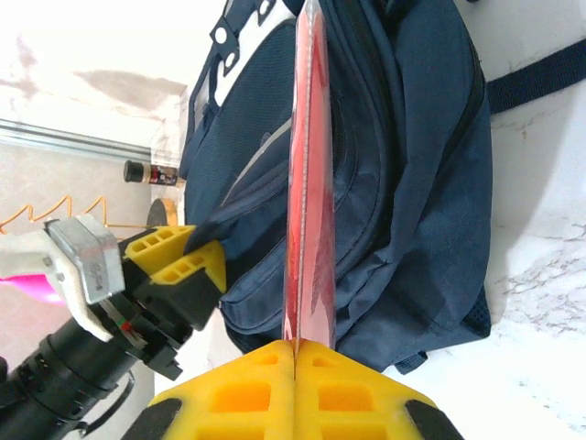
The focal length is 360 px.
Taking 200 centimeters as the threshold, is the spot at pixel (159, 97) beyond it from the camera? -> no
